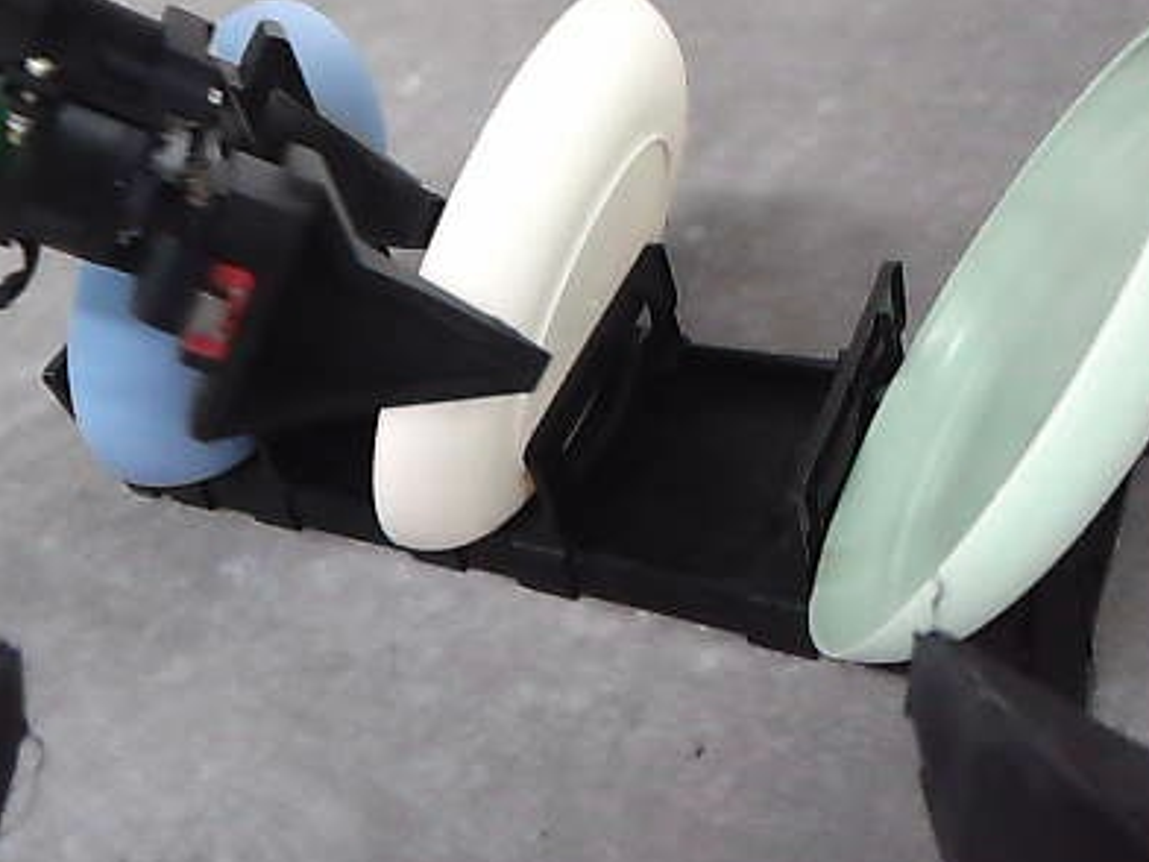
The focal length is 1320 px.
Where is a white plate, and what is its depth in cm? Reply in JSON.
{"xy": [564, 189], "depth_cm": 36.6}
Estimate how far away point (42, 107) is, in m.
0.314
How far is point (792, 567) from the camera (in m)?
0.435
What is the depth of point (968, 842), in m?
0.112
